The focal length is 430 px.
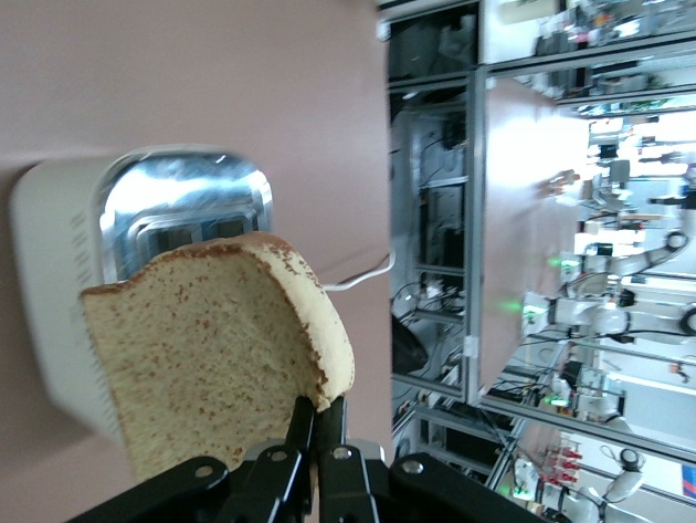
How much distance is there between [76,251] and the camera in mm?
295

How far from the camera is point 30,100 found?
0.378 m

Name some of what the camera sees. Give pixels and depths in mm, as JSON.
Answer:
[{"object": "bread", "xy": [208, 351], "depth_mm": 175}]

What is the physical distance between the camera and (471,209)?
148.1cm

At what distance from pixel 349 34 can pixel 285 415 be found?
736 mm

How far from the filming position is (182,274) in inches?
6.83

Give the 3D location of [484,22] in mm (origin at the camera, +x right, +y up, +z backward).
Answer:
(429, 751, -1336)

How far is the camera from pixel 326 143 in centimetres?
72.1

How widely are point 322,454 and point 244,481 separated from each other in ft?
0.071

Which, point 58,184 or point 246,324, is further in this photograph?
point 58,184

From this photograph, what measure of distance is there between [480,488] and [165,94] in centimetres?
51.0

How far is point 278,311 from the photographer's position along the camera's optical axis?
15.0 cm

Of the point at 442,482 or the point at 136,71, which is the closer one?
the point at 442,482

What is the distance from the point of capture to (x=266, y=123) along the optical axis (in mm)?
610

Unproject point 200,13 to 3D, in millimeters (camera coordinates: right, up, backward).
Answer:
(-176, 295, -507)

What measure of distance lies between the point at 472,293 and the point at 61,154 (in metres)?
1.382

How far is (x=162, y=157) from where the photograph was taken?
30.1 centimetres

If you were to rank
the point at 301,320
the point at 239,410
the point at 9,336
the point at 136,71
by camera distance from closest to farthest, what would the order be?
the point at 301,320 → the point at 239,410 → the point at 9,336 → the point at 136,71
